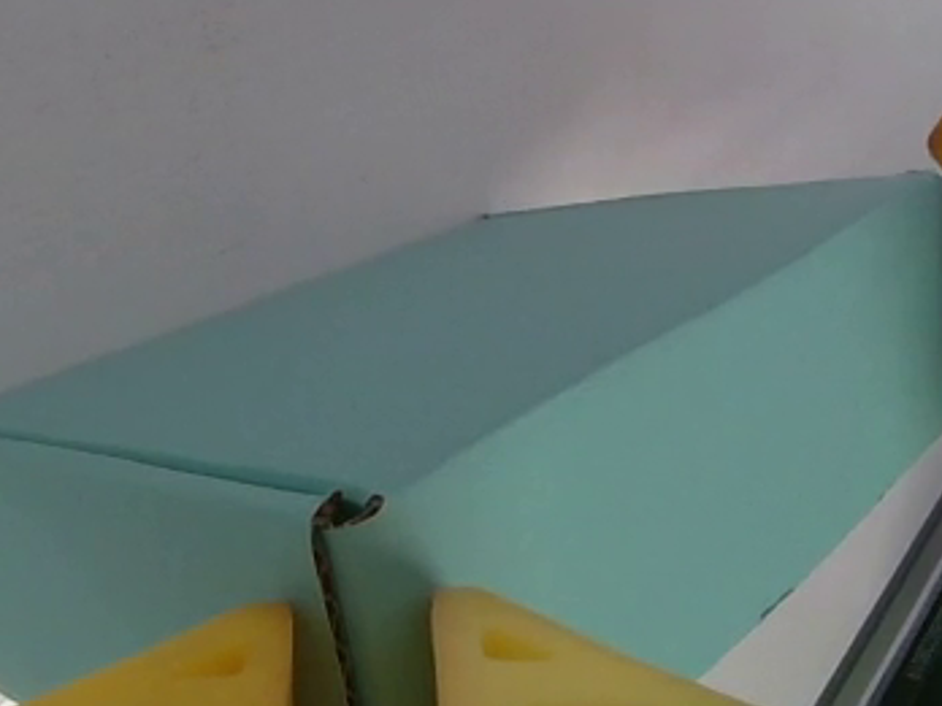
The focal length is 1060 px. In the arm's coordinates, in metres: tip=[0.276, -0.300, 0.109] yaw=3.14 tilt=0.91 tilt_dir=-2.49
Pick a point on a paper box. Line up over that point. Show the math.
Paper box: pixel (613, 415)
Spot straight below the gripper: (147, 596)
Gap right in the picture ~ 0.033 m
Gap up in the picture ~ 0.020 m
Picture right, in the arm's axes = (cos(yaw), sin(yaw)) = (cos(3.14), sin(3.14)) = (-1.000, 0.002)
Picture up, in the arm's axes = (-sin(yaw), cos(yaw)) = (-0.002, -1.000)
Move = gap right * picture right + gap up * picture up = 0.033 * (-1.000, 0.002) + 0.020 * (-0.002, -1.000) = (-0.033, -0.020) m
Goal = tip + move = (0.276, -0.300) + (-0.033, -0.020) = (0.243, -0.320) m
Distance to move = sqrt((-0.033)**2 + (-0.020)**2) = 0.039 m
Lined up to begin with (within 0.02 m)? 0.039 >= 0.02, so no
